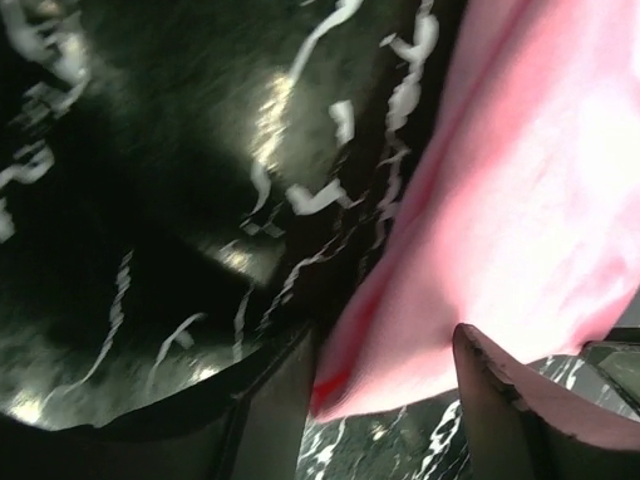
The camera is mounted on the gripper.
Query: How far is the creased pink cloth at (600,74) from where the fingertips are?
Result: That's about 108 mm.
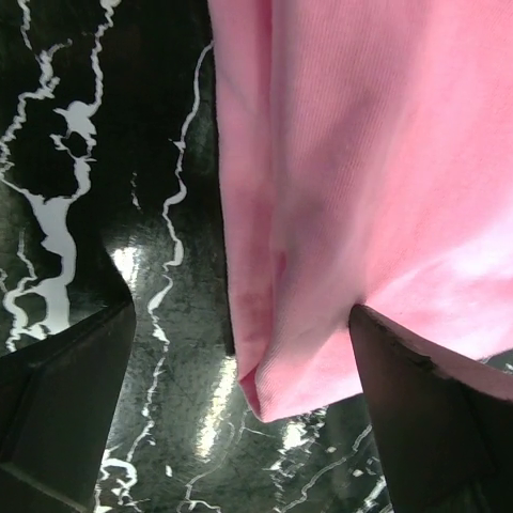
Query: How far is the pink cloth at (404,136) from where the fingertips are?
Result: That's about 79 mm.
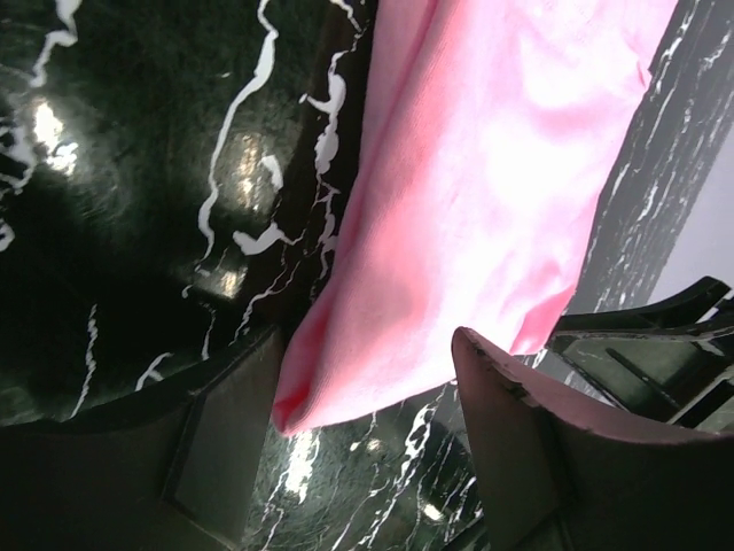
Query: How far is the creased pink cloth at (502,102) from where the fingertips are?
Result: That's about 99 mm.
